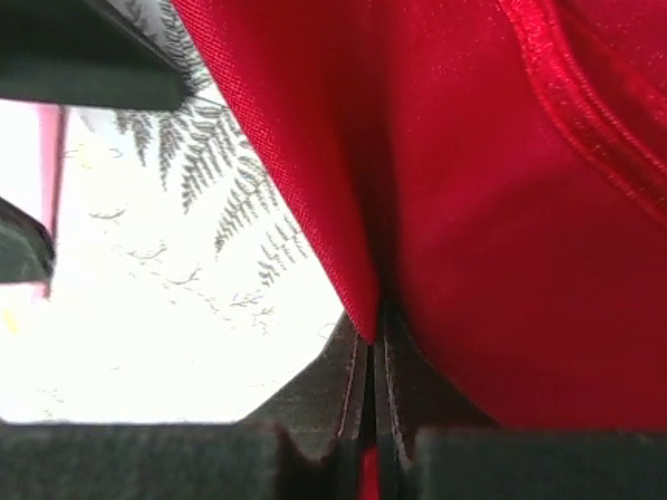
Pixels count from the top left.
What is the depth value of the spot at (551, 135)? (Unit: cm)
About 10.6cm.

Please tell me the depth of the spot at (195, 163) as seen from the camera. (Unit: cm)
About 19.0cm.

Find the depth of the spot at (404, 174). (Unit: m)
About 0.128m.

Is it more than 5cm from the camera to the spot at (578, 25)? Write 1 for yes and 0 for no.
1

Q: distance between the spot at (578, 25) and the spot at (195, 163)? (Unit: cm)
About 12.5cm.

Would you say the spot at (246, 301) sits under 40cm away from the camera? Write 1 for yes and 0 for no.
1

